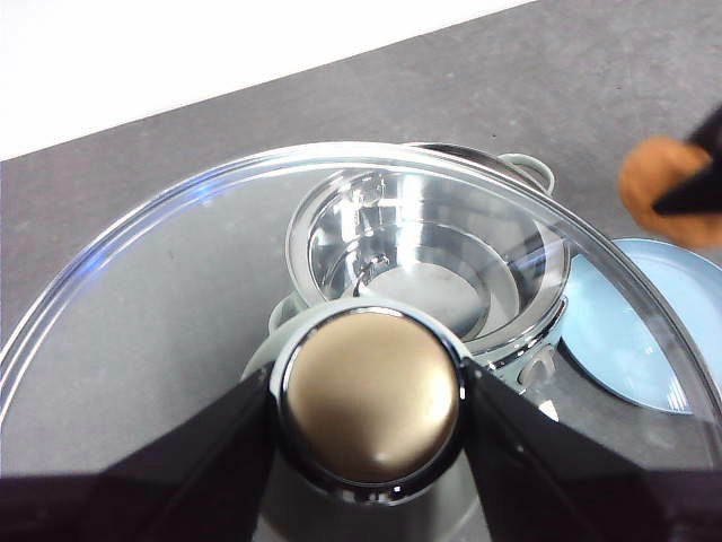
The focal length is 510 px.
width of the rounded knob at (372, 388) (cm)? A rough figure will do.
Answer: about 4 centimeters
